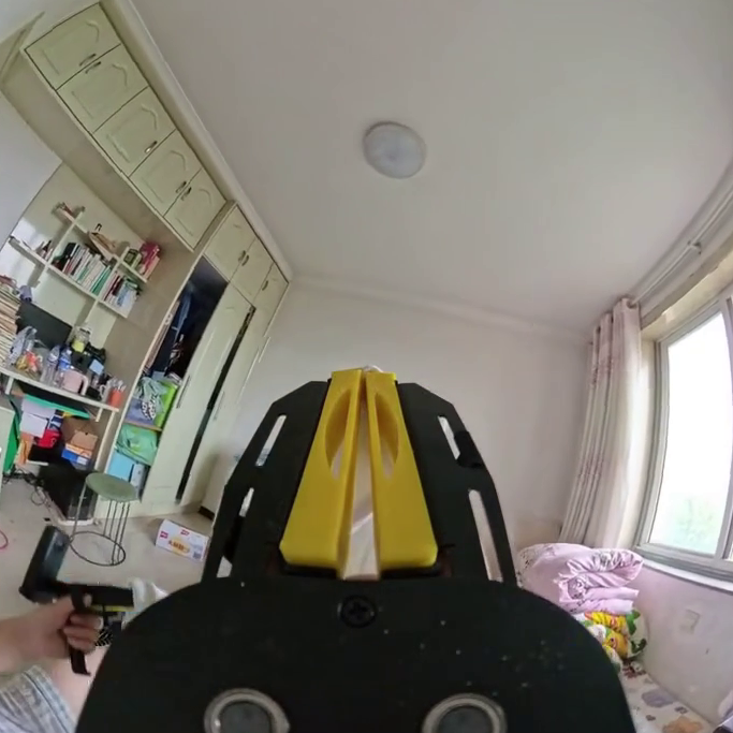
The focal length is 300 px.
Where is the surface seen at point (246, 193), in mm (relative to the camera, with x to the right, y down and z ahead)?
(-1192, -1742, 2622)

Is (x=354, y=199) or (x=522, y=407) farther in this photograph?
(x=522, y=407)

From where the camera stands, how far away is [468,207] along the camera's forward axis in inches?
87.49

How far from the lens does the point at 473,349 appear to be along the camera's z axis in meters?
3.366

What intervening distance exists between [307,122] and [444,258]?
178.2 cm

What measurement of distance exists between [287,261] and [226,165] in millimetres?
1532

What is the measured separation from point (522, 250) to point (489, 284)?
63.7cm

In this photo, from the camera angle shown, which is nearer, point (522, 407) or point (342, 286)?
point (522, 407)

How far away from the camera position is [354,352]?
358.3 cm

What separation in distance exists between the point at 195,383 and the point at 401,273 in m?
2.556

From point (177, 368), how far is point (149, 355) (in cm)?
48.6

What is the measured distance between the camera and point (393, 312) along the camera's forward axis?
3.662 m

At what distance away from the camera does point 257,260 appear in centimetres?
321.2

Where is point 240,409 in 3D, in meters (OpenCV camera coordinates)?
(-1.565, 0.525, 3.550)

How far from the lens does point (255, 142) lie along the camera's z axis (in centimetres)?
202.3

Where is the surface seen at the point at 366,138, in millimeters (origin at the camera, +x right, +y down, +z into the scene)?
(9, -1664, 1865)

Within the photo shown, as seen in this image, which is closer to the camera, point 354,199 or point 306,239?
point 354,199

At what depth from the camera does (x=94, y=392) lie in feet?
6.339

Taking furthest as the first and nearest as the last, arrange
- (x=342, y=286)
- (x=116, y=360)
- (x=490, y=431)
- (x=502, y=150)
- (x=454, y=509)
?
(x=342, y=286) → (x=490, y=431) → (x=116, y=360) → (x=502, y=150) → (x=454, y=509)

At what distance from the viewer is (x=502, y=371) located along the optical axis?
322.8 centimetres

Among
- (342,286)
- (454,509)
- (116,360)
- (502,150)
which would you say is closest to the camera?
(454,509)

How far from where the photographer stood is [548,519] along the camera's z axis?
8.546 ft

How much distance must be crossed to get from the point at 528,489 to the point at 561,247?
7.822ft
